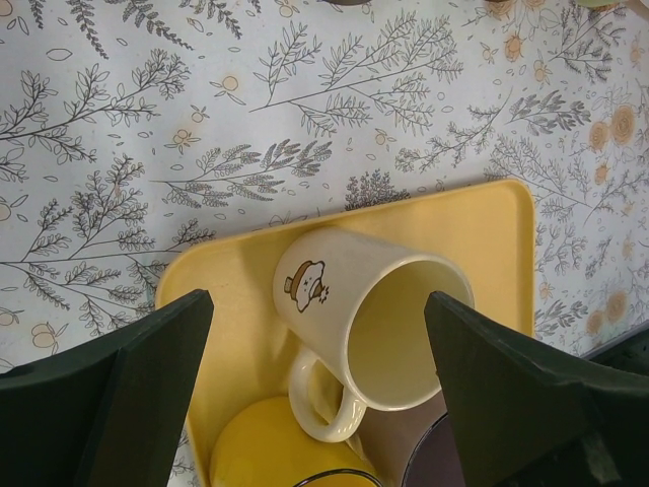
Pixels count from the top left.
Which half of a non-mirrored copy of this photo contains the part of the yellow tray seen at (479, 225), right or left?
Right
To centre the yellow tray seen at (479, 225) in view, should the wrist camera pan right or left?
Right
